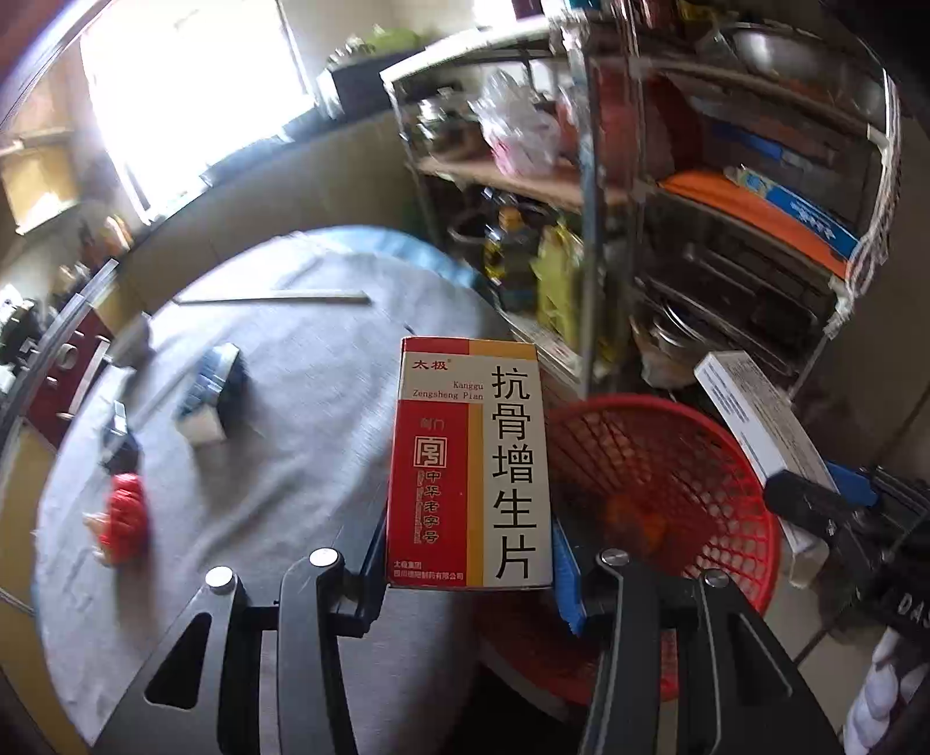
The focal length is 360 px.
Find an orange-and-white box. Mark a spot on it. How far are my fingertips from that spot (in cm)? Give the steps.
Where the fingertips would meet: at (463, 491), depth: about 13.1 cm
Orange-and-white box: at (469, 520), depth: about 9.1 cm
Ahead = object depth - fingertip depth = 9.1 - 13.1 = -4.0 cm
Right of the fingertips: about 0.2 cm
Down from the fingertips: about -0.2 cm
Distance = sqrt(ahead^2 + right^2 + down^2) = sqrt((-4.0)^2 + 0.2^2 + (-0.2)^2) = 4.0 cm
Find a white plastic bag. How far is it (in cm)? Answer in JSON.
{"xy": [521, 135], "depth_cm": 47.2}
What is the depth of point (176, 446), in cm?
27.7
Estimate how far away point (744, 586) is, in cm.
18.2
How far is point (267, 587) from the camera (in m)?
0.07
